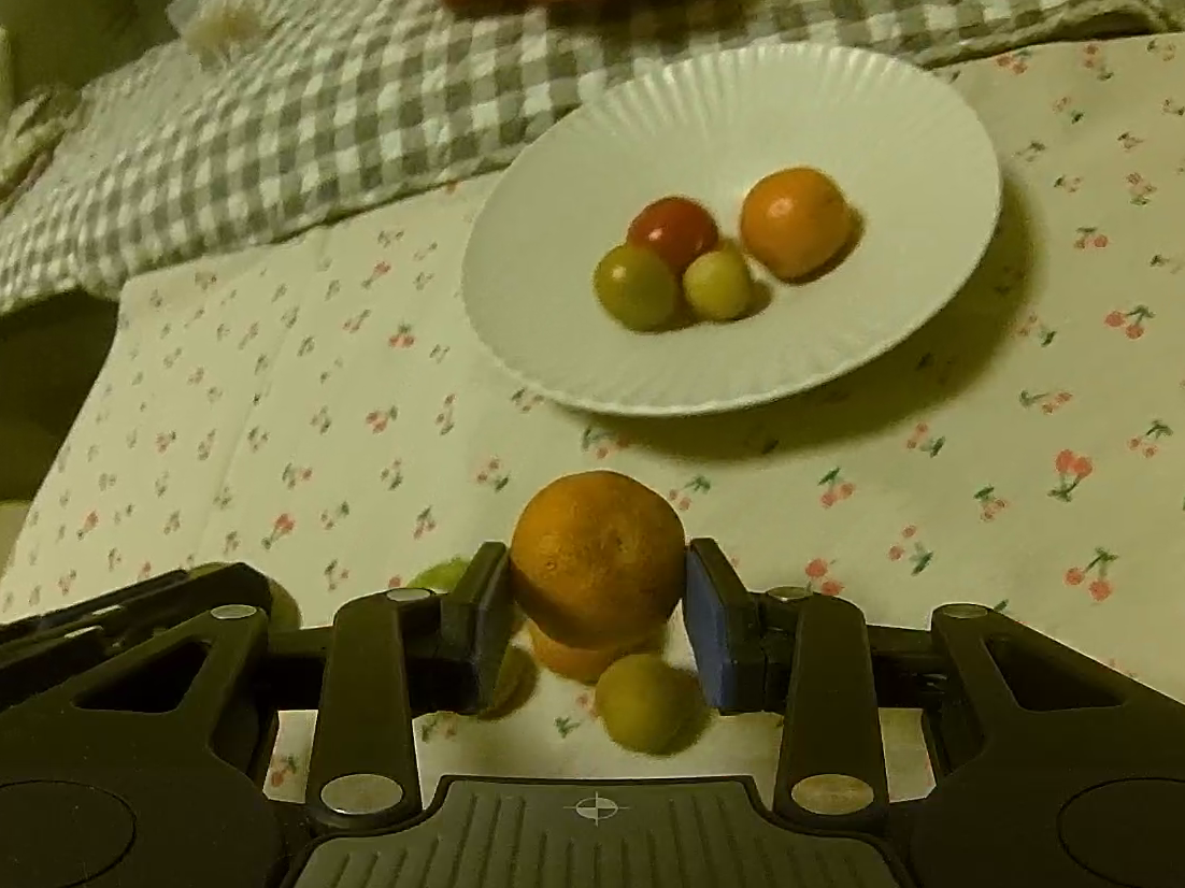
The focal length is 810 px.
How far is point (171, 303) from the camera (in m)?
0.48
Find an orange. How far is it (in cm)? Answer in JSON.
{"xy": [796, 222], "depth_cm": 27.9}
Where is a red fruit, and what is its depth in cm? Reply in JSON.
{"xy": [673, 225], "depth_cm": 30.3}
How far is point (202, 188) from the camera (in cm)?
48.3
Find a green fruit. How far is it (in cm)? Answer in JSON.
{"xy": [636, 286], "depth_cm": 28.6}
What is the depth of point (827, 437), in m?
0.25
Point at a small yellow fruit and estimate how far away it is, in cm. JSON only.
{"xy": [719, 283], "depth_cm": 28.5}
